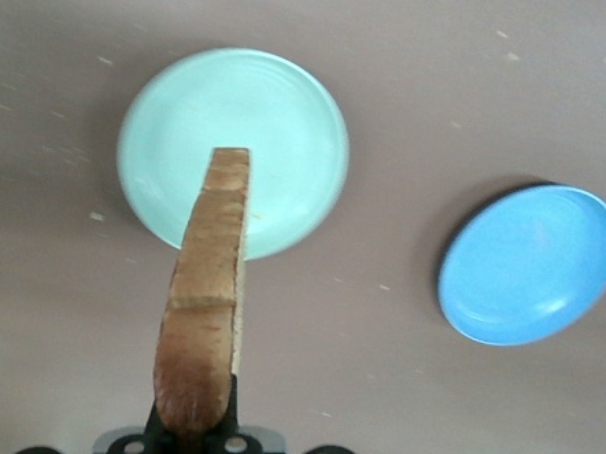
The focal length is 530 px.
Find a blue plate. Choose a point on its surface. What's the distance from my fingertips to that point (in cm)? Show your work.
Where the fingertips would meet: at (197, 404), depth ≈ 16.4 cm
Blue plate: at (532, 262), depth ≈ 58.1 cm
Ahead = object depth − fingertip depth = 58.1 − 16.4 = 41.7 cm
Right of the fingertips ≈ 34.3 cm
Down from the fingertips ≈ 0.3 cm
Total distance = √(ahead² + right² + down²) = √(41.7² + 34.3² + 0.3²) = 54.0 cm
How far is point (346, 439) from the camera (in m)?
0.68
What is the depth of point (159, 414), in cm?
13.0
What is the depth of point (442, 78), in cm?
48.2
